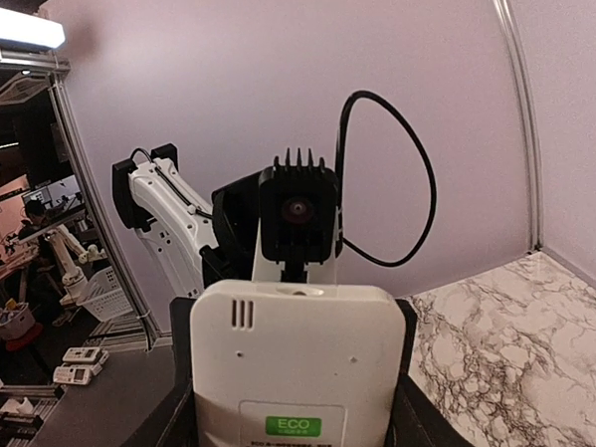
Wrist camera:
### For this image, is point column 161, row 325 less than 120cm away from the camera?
Yes

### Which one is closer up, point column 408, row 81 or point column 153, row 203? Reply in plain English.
Point column 153, row 203, by the look of it.

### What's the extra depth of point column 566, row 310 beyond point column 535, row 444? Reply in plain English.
Point column 566, row 310 is farther by 18.9cm.

